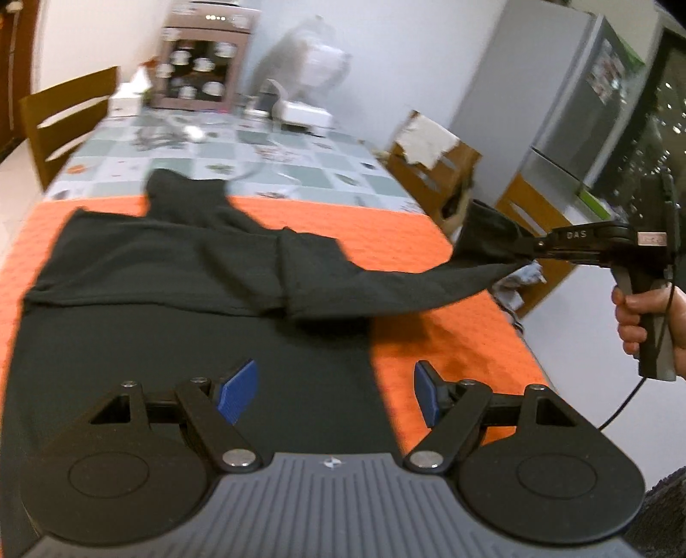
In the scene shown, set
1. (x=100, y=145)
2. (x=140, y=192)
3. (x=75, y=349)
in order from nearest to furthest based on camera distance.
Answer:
(x=75, y=349)
(x=140, y=192)
(x=100, y=145)

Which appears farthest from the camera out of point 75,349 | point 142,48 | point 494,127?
point 494,127

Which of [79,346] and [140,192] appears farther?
[140,192]

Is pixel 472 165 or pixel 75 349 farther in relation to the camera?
pixel 472 165

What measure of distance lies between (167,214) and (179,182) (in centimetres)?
7.6

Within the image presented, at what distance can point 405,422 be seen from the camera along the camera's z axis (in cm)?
31.8

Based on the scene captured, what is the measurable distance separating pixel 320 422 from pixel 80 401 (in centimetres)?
23.5

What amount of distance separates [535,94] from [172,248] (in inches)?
55.15

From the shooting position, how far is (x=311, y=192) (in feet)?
2.028

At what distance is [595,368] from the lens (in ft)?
4.090

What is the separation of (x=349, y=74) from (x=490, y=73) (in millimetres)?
688

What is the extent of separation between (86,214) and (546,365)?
6.821 ft

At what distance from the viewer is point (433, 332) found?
433 millimetres

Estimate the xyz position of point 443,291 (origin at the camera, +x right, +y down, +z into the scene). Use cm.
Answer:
(11.1, 0.4, 31.7)

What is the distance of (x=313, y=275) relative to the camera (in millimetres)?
377

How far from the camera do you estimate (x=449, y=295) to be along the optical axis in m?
0.315

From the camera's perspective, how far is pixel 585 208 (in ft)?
4.154

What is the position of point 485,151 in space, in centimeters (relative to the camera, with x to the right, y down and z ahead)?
(68.3, -61.8, 124.2)

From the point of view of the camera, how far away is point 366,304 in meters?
0.331

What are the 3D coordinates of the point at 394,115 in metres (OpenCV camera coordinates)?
(0.272, -0.792, 1.303)

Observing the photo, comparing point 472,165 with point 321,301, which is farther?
point 472,165

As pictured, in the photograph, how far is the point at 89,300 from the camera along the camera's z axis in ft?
0.913

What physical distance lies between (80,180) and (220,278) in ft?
1.304
